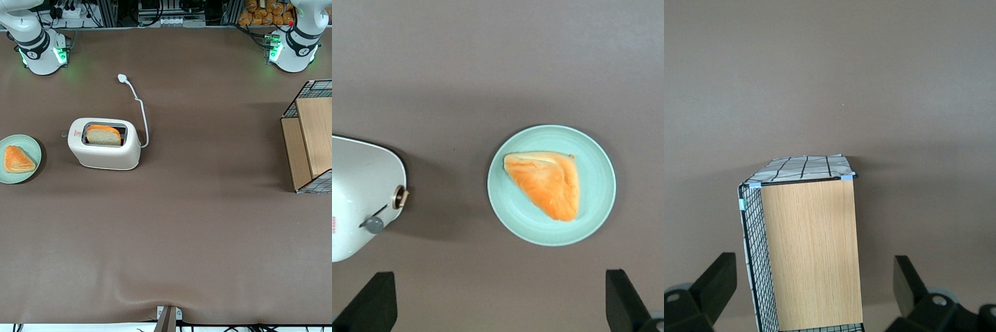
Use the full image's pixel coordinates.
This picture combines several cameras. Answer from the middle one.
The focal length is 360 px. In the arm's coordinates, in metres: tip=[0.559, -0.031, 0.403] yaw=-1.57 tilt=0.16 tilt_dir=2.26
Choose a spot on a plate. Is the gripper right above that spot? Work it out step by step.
Plate: at (597, 190)
Where the gripper would land: (553, 118)
Offset right in the picture ≈ 0.070 m
Offset up in the picture ≈ -0.112 m
Picture right, in the arm's axes = (cos(yaw), sin(yaw)) = (cos(-1.57), sin(-1.57)) = (0.001, -1.000)
Picture up, in the arm's axes = (-sin(yaw), cos(yaw)) = (1.000, 0.001)
Move = offset right × picture right + offset up × picture up = 0.070 × (0.001, -1.000) + (-0.112) × (1.000, 0.001) = (-0.112, -0.070) m
Target = tip + move = (0.559, -0.031) + (-0.112, -0.070) = (0.447, -0.101) m
Length of the move = √((-0.112)² + (-0.070)²) = 0.132 m
Lined up (within 0.02 m)? 0.132 ≥ 0.02, so no
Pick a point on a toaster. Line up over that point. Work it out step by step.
Toaster: at (338, 177)
Where the gripper would land: (553, 118)
Offset right in the picture ≈ -0.272 m
Offset up in the picture ≈ -0.054 m
Picture right, in the arm's axes = (cos(yaw), sin(yaw)) = (cos(-1.57), sin(-1.57)) = (0.001, -1.000)
Picture up, in the arm's axes = (-sin(yaw), cos(yaw)) = (1.000, 0.001)
Move = offset right × picture right + offset up × picture up = -0.272 × (0.001, -1.000) + (-0.054) × (1.000, 0.001) = (-0.054, 0.272) m
Target = tip + move = (0.559, -0.031) + (-0.054, 0.272) = (0.505, 0.241) m
Length of the move = √((-0.054)² + 0.272²) = 0.277 m
Lined up already (within 0.02 m)? 0.277 ≥ 0.02, so no
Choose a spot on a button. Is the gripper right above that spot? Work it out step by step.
Button: at (374, 224)
Where the gripper would land: (553, 118)
Offset right in the picture ≈ -0.229 m
Offset up in the picture ≈ -0.118 m
Picture right, in the arm's axes = (cos(yaw), sin(yaw)) = (cos(-1.57), sin(-1.57)) = (0.001, -1.000)
Picture up, in the arm's axes = (-sin(yaw), cos(yaw)) = (1.000, 0.001)
Move = offset right × picture right + offset up × picture up = -0.229 × (0.001, -1.000) + (-0.118) × (1.000, 0.001) = (-0.118, 0.229) m
Target = tip + move = (0.559, -0.031) + (-0.118, 0.229) = (0.441, 0.198) m
Length of the move = √((-0.118)² + 0.229²) = 0.258 m
Lined up (within 0.02 m)? 0.258 ≥ 0.02, so no
